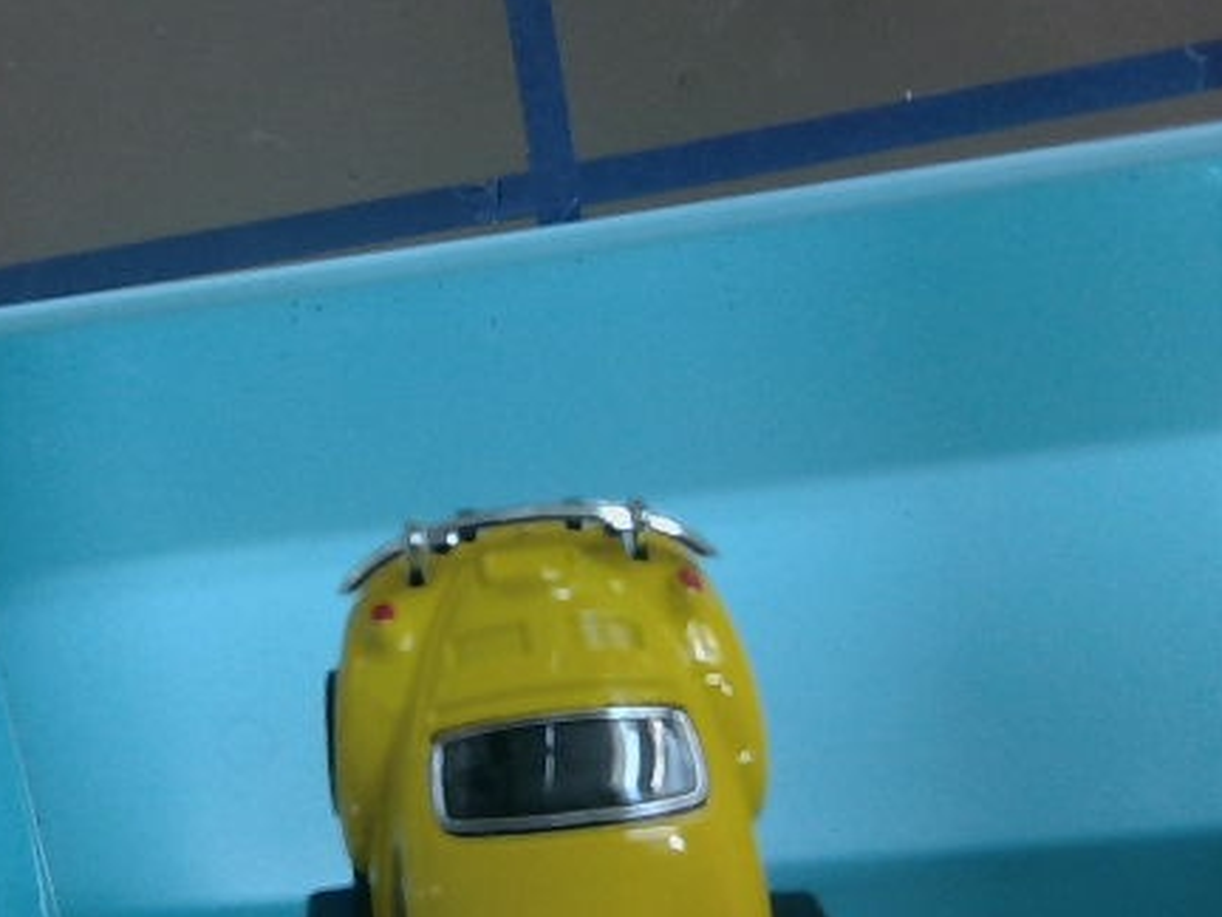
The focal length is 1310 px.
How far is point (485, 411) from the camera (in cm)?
30.6
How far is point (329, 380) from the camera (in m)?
0.31
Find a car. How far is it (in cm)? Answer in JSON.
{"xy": [553, 745], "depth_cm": 12.6}
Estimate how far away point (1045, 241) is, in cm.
28.4
